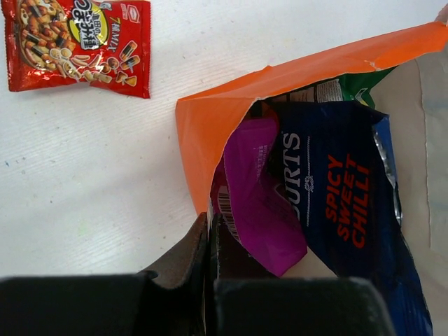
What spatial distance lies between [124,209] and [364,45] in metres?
0.317

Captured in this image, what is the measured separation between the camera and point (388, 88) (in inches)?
7.23

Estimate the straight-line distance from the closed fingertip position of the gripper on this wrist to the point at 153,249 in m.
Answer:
0.253

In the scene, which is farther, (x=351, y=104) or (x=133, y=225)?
(x=133, y=225)

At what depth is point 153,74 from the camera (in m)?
0.342

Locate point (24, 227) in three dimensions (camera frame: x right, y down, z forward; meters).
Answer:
(-0.246, 0.070, 0.326)

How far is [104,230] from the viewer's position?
0.349 metres

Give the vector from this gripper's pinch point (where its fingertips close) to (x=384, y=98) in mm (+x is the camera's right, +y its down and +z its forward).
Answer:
(116, -74, 39)

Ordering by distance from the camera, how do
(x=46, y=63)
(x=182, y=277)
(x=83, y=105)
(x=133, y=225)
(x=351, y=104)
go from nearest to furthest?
1. (x=182, y=277)
2. (x=351, y=104)
3. (x=46, y=63)
4. (x=83, y=105)
5. (x=133, y=225)

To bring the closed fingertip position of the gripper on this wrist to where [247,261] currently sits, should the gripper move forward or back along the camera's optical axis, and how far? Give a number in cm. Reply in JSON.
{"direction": "back", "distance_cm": 6.6}

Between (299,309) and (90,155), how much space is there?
35.4cm

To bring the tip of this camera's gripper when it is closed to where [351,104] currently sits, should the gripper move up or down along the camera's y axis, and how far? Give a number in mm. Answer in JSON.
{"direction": "up", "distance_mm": 65}

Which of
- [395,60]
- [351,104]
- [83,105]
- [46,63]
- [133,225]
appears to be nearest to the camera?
[395,60]

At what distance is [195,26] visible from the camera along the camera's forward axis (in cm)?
34.8

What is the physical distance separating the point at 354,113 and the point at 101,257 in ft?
1.114

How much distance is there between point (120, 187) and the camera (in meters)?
0.348

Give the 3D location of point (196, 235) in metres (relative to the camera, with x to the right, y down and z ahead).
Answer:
(-0.012, 0.025, 0.106)

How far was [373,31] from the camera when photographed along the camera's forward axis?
41.2 cm

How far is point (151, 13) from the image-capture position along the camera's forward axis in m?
0.333

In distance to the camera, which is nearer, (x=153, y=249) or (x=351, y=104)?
(x=351, y=104)

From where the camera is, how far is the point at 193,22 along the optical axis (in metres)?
0.347

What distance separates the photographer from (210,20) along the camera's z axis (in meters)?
0.352

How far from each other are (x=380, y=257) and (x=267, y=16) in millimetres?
342

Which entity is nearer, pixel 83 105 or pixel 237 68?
pixel 83 105

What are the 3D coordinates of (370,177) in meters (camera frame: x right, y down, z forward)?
(0.080, 0.004, 0.153)

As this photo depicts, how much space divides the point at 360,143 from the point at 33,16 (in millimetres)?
324

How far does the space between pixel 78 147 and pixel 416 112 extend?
0.342 m
